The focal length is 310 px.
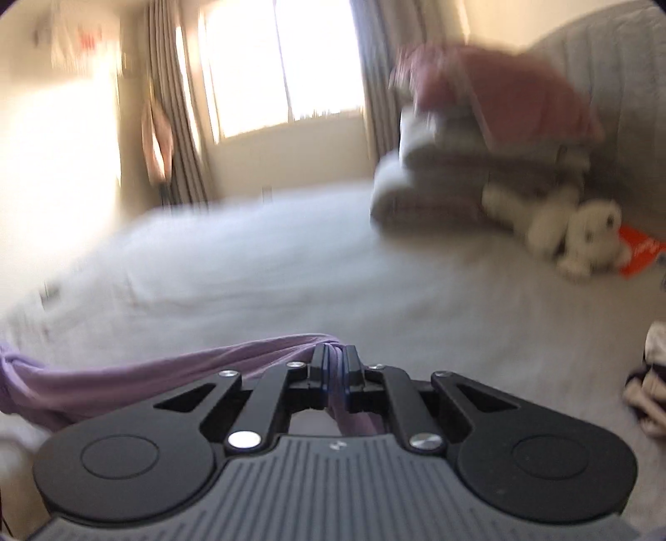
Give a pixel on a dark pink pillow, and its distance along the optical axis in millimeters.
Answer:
(500, 83), 445 millimeters

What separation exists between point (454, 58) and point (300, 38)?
2307mm

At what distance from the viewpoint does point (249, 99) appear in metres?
2.326

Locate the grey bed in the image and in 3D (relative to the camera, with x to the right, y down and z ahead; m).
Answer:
[291,274], at (-0.085, -0.004, 0.604)

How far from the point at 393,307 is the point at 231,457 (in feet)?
1.316

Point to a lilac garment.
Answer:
(137,376)

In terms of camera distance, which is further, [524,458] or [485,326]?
[485,326]

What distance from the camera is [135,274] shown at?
784 millimetres

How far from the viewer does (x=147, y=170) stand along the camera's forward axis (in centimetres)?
230.6

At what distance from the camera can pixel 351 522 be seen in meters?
0.036

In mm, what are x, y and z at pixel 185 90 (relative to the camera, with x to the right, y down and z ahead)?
(-1284, -1597, 2082)

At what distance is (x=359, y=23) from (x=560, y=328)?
2485 millimetres

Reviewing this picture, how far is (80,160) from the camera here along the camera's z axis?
1.578m

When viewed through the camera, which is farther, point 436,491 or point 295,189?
point 295,189

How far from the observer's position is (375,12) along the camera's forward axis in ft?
5.690

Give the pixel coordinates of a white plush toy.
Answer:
(578,232)

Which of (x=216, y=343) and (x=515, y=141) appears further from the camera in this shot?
(x=515, y=141)

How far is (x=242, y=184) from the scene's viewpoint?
253.6cm

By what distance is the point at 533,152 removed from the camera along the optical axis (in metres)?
0.552

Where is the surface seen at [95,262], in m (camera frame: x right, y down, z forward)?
(-1.023, -0.063, 1.034)

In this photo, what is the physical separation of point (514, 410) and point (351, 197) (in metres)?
1.204
